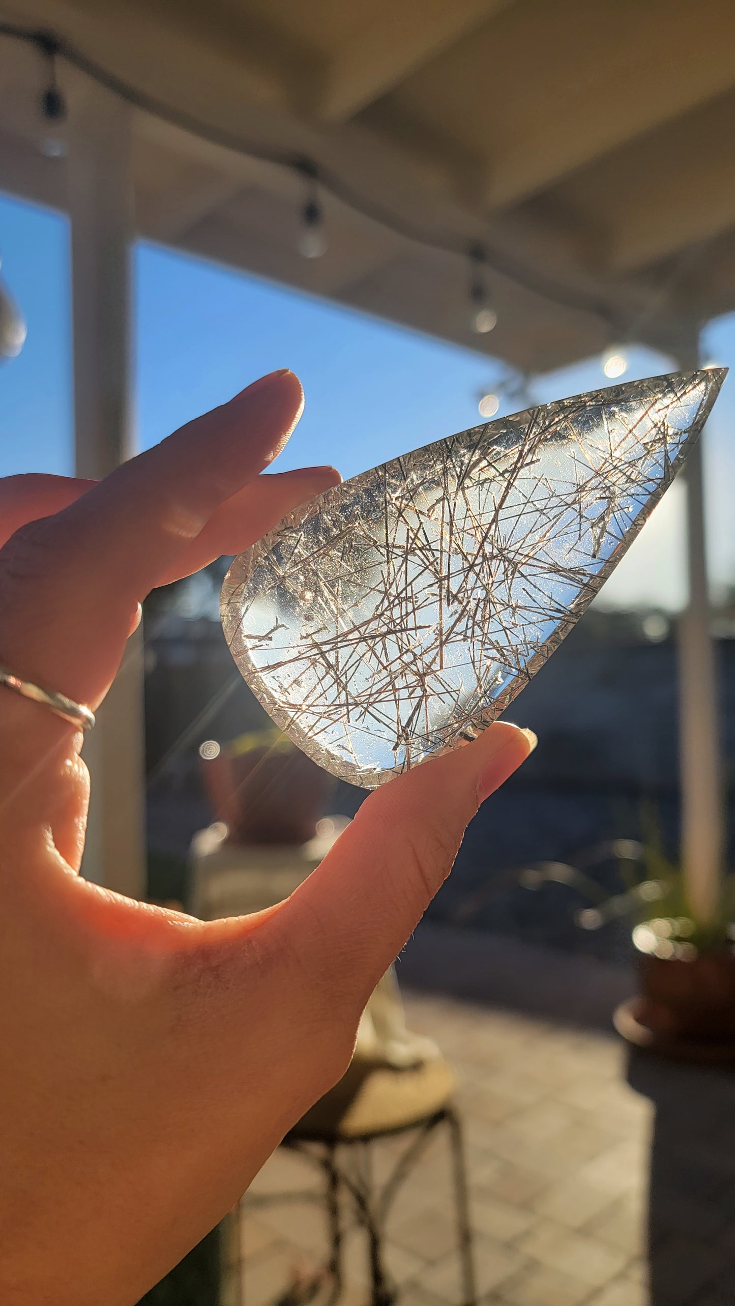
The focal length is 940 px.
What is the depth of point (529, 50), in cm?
175.0
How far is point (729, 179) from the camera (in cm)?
220.1
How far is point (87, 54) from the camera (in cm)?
153.0
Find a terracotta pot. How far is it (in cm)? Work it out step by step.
Pixel: (266, 794)
Edges: (204, 781), (324, 805)
Apparent size = sqrt((324 - 204)**2 + (805 - 781)**2) = 122 px
Physical size ~ 24.4 cm
Distance = focal length * physical size / apparent size = 940 * 24.4 / 122 = 188.0 cm
